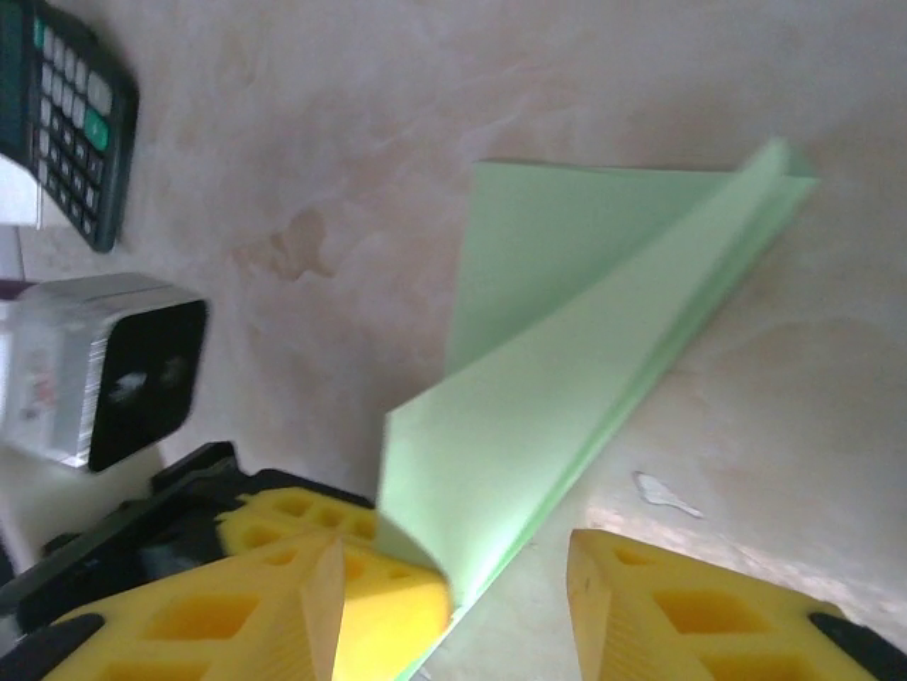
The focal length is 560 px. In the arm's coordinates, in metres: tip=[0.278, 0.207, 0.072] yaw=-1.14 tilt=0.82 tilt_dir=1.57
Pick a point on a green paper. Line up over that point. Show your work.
Green paper: at (593, 270)
Spot straight below the gripper: (629, 463)
Offset right in the picture ~ -0.011 m
Offset up in the picture ~ 0.047 m
Picture right, in the arm's axes = (cos(yaw), sin(yaw)) = (cos(-1.14), sin(-1.14)) = (0.418, -0.909)
Picture up, in the arm's axes = (-sin(yaw), cos(yaw)) = (0.909, 0.418)
Move = offset right * picture right + offset up * picture up = -0.011 * (0.418, -0.909) + 0.047 * (0.909, 0.418) = (0.038, 0.030) m
Goal = tip + move = (0.278, 0.207) + (0.038, 0.030) = (0.316, 0.237) m
Distance to move = sqrt(0.038**2 + 0.030**2) = 0.048 m
Lined up to begin with (within 0.02 m)? 0.048 >= 0.02, so no
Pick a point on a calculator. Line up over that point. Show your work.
Calculator: at (67, 92)
Spot straight below the gripper: (629, 463)
Offset right in the picture ~ -0.351 m
Offset up in the picture ~ 0.154 m
Picture right, in the arm's axes = (cos(yaw), sin(yaw)) = (cos(-1.14), sin(-1.14)) = (0.418, -0.909)
Picture up, in the arm's axes = (-sin(yaw), cos(yaw)) = (0.909, 0.418)
Move = offset right * picture right + offset up * picture up = -0.351 * (0.418, -0.909) + 0.154 * (0.909, 0.418) = (-0.007, 0.383) m
Goal = tip + move = (0.278, 0.207) + (-0.007, 0.383) = (0.271, 0.590) m
Distance to move = sqrt((-0.007)**2 + 0.383**2) = 0.383 m
Lined up to begin with (within 0.02 m)? 0.383 >= 0.02, so no
